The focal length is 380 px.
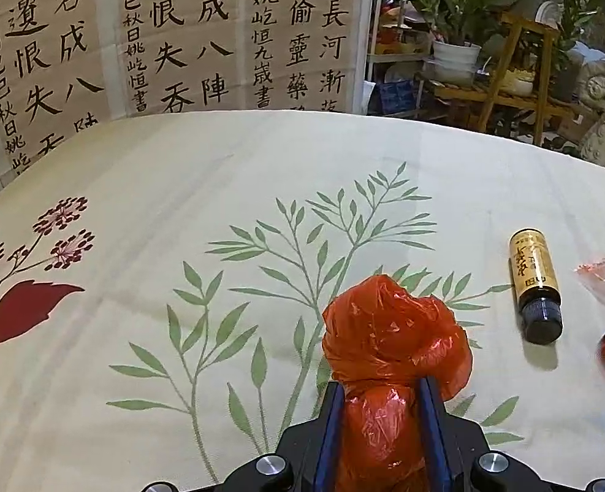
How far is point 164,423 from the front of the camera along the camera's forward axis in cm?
13.4

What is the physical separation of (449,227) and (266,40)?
766mm

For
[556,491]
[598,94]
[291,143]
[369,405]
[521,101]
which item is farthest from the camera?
[598,94]

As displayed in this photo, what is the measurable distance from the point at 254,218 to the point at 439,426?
0.186 meters

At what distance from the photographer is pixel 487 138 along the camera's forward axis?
1.159 feet

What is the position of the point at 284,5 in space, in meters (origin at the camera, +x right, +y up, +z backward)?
(-0.072, 0.570, -0.761)

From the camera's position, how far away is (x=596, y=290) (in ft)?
0.582

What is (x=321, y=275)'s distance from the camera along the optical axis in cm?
19.8

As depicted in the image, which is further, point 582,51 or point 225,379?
point 582,51

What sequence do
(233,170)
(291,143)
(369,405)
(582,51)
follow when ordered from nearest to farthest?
(369,405), (233,170), (291,143), (582,51)

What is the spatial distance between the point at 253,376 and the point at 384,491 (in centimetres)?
7.4

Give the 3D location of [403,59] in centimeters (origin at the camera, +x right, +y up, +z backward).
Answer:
(32.3, 68.3, -120.4)

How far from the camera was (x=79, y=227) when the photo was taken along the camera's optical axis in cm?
25.4

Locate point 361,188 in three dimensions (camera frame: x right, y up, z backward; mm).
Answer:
(42, 42, -269)

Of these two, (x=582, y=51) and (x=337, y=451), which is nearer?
(x=337, y=451)

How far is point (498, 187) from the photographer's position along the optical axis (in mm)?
273

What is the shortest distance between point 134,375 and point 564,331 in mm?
214

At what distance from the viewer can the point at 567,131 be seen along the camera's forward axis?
1.961 meters

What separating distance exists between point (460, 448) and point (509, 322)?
115mm

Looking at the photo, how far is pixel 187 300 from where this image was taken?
0.187 meters

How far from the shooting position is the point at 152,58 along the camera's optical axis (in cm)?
69.7

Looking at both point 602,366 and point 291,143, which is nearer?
point 602,366

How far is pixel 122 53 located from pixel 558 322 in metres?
0.847
